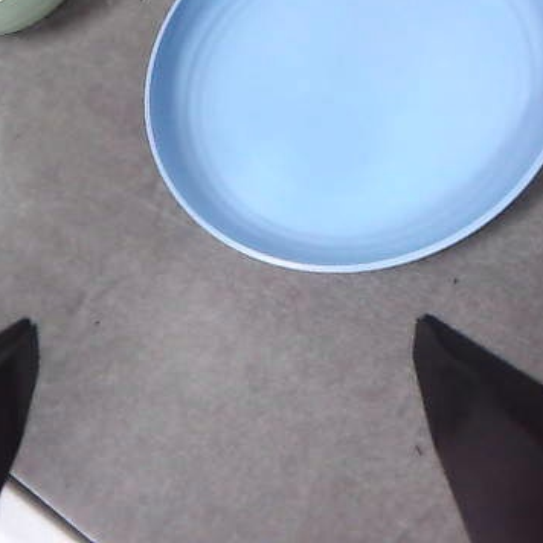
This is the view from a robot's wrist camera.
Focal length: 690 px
How far away is the blue plate at pixel (362, 69) from the hand's fingertips in centimeters? About 24.7 centimeters from the blue plate at pixel (362, 69).
